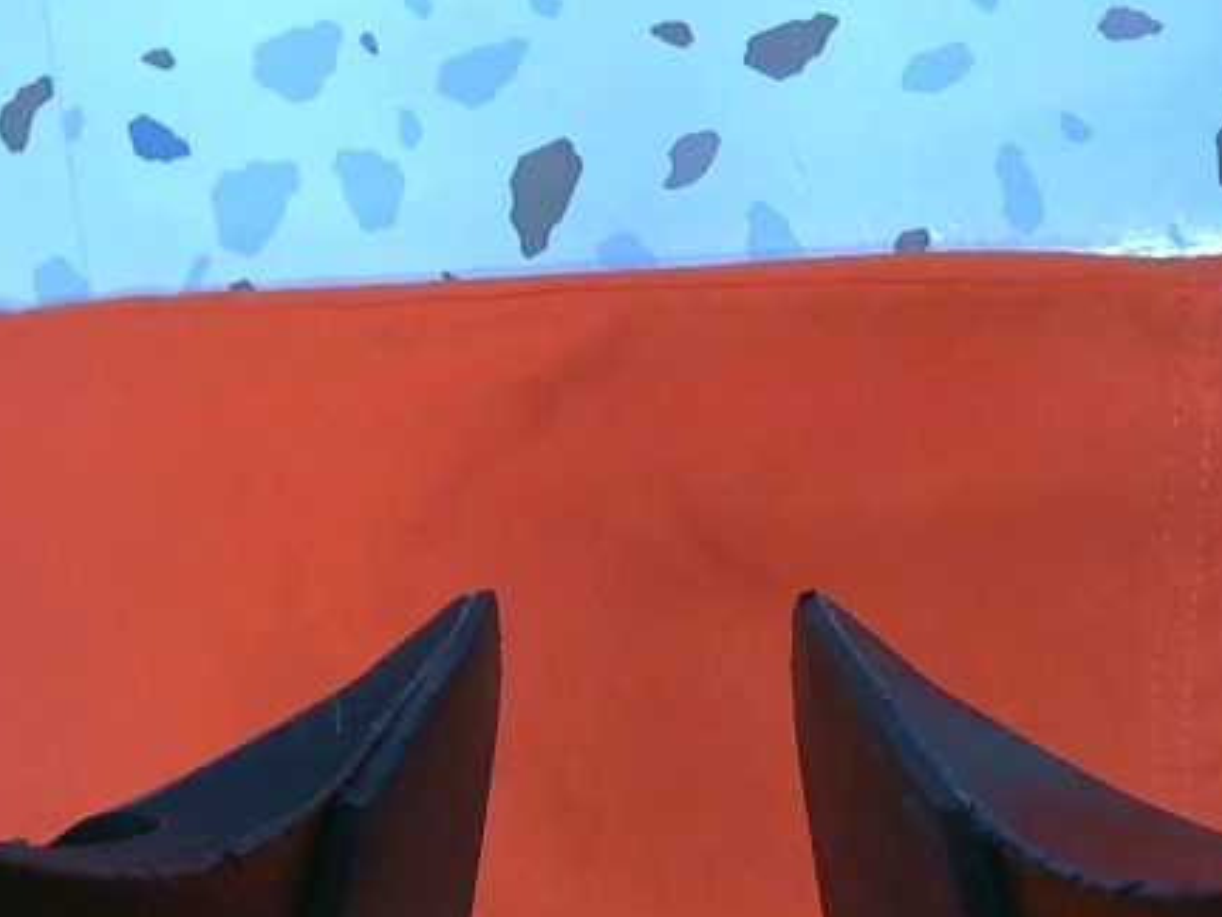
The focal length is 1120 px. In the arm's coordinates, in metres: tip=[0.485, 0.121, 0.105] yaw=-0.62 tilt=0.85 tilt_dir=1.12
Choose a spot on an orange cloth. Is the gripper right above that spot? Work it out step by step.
Orange cloth: at (55, 550)
Spot straight below the gripper: (727, 559)
Gap right in the picture ≈ -0.161 m
Gap up in the picture ≈ -0.001 m
Picture right, in the arm's axes = (cos(yaw), sin(yaw)) = (cos(-0.62), sin(-0.62)) = (0.814, -0.581)
Picture up, in the arm's axes = (-sin(yaw), cos(yaw)) = (0.581, 0.814)
Move = gap right × picture right + gap up × picture up = -0.161 × (0.814, -0.581) + (-0.001) × (0.581, 0.814) = (-0.132, 0.093) m
Goal = tip + move = (0.485, 0.121) + (-0.132, 0.093) = (0.353, 0.214) m
Distance to move = √((-0.132)² + 0.093²) = 0.161 m
Lined up (within 0.02 m)? 0.161 ≥ 0.02, so no
